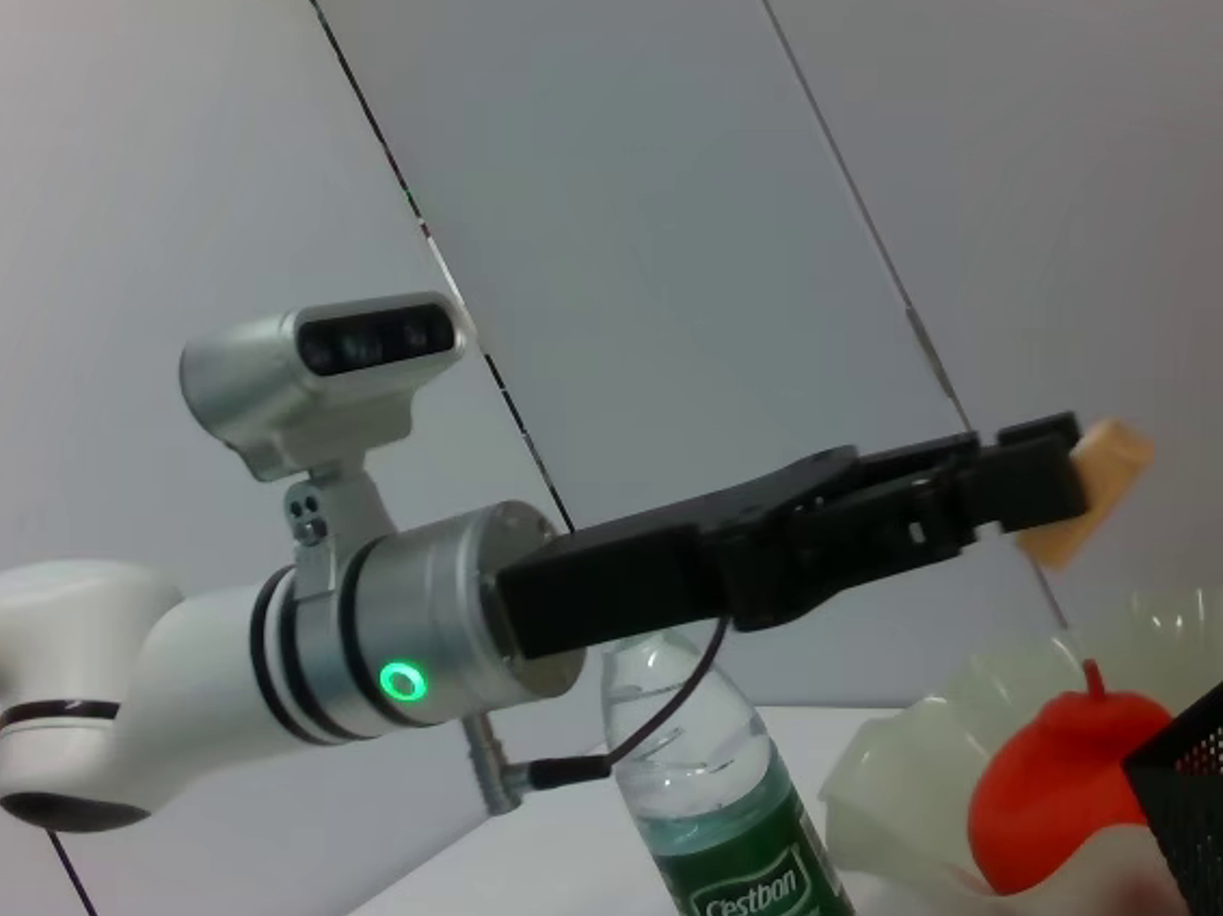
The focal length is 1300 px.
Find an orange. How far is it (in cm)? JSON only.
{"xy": [1064, 785], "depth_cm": 44.9}
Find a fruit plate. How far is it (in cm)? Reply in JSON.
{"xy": [921, 789], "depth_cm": 54.9}
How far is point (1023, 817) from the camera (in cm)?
44.6
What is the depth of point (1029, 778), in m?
0.46
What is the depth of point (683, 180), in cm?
72.2
